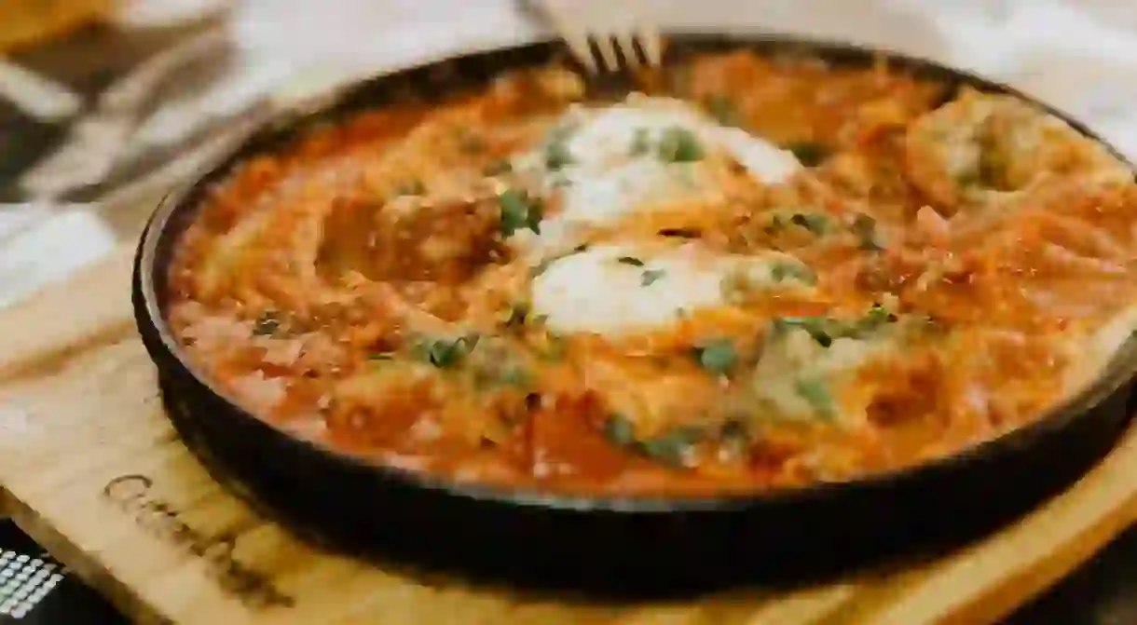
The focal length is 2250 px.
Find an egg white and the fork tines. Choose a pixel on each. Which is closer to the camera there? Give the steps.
Egg white: pixel (638, 174), depth ≈ 49.3 cm
Fork tines: pixel (615, 49), depth ≈ 56.2 cm
Compare the depths: 49.3 < 56.2
Answer: egg white
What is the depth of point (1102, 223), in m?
0.472
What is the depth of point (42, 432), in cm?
45.3
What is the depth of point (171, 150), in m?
0.626
